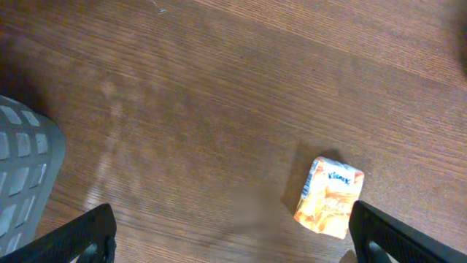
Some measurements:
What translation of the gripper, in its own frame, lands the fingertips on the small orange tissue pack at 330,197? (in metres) Using the gripper's own axes, the move from the fingertips to the small orange tissue pack at 330,197 is 0.102 m right, 0.100 m down and 0.123 m forward.
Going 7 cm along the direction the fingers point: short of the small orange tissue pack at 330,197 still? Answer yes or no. Yes
